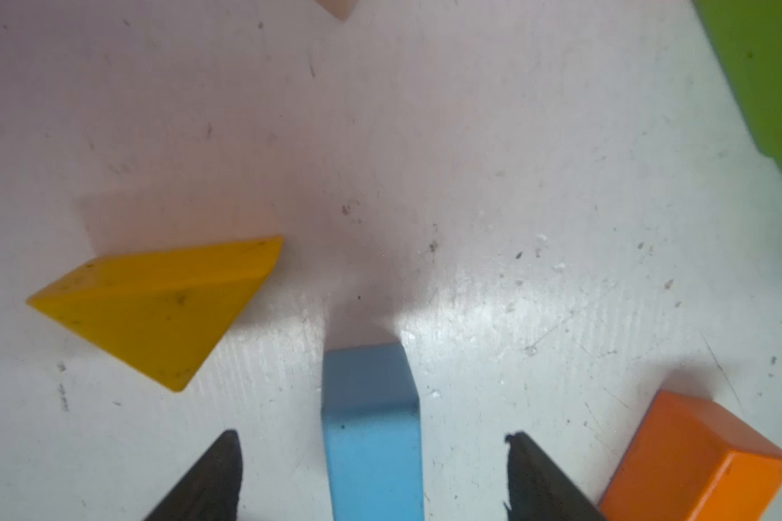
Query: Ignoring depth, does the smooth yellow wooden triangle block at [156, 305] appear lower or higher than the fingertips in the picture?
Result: higher
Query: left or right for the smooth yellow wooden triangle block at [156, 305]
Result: left
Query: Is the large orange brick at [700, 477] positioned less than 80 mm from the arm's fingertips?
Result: no
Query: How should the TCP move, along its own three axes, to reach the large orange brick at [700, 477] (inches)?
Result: right by 4.5 in, down by 1.6 in, forward by 0.7 in
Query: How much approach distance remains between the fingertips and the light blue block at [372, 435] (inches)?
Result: about 0.4 in
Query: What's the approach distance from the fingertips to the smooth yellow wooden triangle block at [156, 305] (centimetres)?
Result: about 1.2 cm
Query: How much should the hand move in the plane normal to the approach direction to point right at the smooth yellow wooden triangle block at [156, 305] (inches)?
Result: left by 2.0 in, up by 1.3 in
